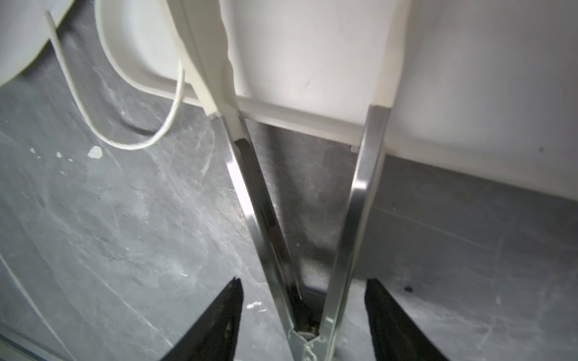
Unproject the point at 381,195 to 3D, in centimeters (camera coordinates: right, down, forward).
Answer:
(4.1, 1.0, 10.5)

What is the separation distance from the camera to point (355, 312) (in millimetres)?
83

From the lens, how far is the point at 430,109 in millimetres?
92

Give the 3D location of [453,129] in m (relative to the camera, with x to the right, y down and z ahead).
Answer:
(0.068, -0.019, 0.091)

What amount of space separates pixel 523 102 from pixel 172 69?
172 millimetres

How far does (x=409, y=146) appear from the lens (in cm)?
9.6

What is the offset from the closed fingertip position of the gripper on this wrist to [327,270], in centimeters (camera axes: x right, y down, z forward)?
(1.6, 0.2, 2.4)

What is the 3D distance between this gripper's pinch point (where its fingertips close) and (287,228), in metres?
0.033

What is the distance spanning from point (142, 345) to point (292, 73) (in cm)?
22.4

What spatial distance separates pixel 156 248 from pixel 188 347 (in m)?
0.108

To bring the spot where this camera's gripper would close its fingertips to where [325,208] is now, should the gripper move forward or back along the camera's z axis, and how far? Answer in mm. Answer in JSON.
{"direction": "forward", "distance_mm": 18}

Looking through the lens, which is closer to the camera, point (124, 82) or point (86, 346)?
point (124, 82)

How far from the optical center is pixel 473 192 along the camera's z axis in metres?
0.096

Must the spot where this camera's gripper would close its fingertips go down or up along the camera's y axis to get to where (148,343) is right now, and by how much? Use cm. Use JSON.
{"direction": "down", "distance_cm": 7.5}

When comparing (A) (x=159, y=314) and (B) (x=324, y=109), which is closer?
(B) (x=324, y=109)

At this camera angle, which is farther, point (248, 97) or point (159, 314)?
point (159, 314)

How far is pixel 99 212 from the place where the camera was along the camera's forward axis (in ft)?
0.493

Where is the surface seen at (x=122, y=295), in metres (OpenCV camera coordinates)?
(-0.141, 0.089, 0.159)

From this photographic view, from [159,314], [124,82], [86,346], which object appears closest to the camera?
[124,82]

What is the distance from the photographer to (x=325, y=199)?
0.112 metres

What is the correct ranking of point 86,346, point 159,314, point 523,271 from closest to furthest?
point 523,271, point 159,314, point 86,346

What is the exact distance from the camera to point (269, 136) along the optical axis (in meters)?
0.112

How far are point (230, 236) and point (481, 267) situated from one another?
0.451ft

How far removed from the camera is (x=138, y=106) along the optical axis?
128 mm

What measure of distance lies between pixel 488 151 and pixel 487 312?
0.078 metres

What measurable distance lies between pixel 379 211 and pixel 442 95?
58 millimetres

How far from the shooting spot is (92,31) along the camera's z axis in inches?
4.96
